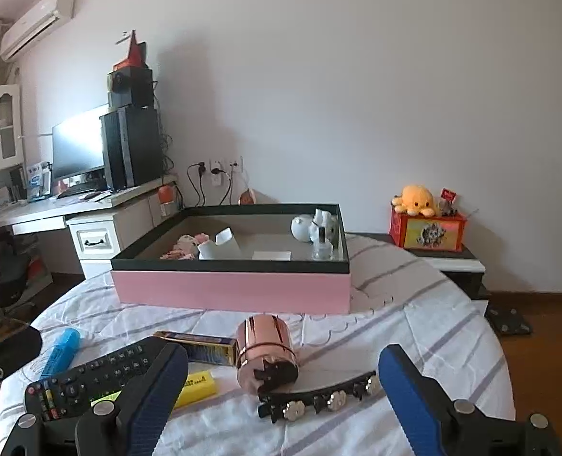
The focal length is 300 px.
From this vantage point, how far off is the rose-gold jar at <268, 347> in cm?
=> 19.4
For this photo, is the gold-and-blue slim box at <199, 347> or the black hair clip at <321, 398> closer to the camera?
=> black hair clip
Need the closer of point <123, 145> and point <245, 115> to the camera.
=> point <123, 145>
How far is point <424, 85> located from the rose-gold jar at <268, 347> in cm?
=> 142.6
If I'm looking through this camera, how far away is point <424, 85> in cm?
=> 117.6
